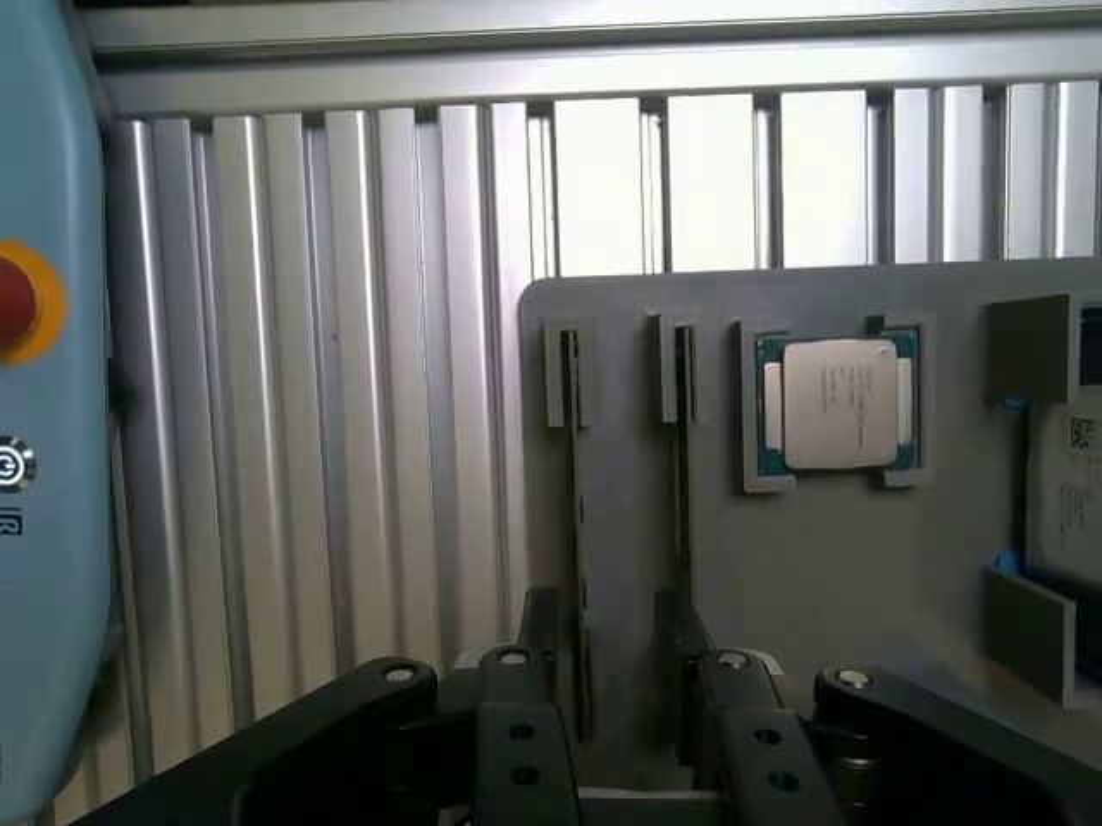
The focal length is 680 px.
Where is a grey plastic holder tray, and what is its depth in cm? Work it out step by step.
Position in the image: (835, 568)
Edges: (531, 536), (1013, 517)
Size in pixels = √((1013 - 531)² + (536 - 517)²) = 482 px
Actual size ≈ 17.1 cm
Depth = focal length · actual size / size in pixels = 680 · 17.1 / 482 = 24.1 cm
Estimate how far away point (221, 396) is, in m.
0.249
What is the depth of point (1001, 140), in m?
0.239
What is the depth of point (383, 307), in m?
0.247
